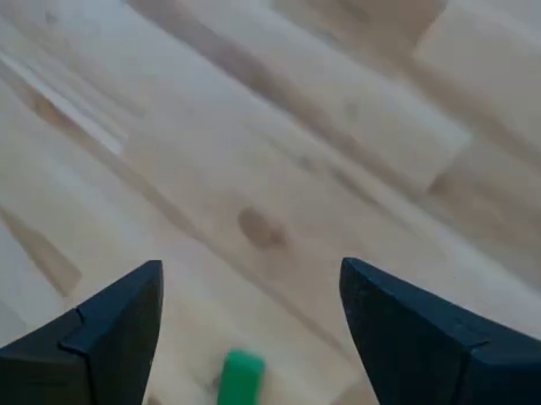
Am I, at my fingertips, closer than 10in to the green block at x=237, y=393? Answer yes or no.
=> Yes
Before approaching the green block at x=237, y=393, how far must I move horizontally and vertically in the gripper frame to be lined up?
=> Right by 0.1in / down by 5.4in
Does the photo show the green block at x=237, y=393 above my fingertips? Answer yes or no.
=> No
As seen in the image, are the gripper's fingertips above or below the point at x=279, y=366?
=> Above
